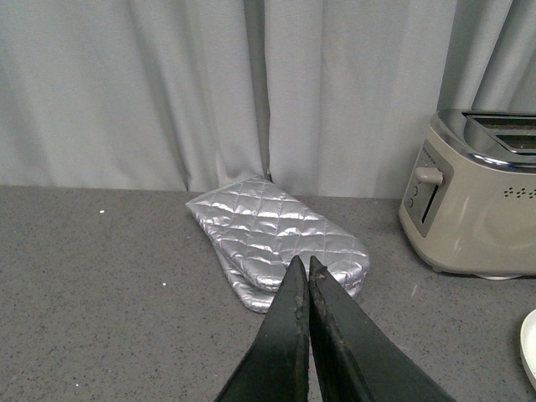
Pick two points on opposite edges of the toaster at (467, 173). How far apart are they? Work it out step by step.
True size ~ 22.1 cm
Opposite edges: (467, 111), (467, 273)
Size in pixels = 273 - 111 = 162 px
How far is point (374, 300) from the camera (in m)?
0.428
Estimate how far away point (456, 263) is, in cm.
43.8
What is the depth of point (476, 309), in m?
0.419
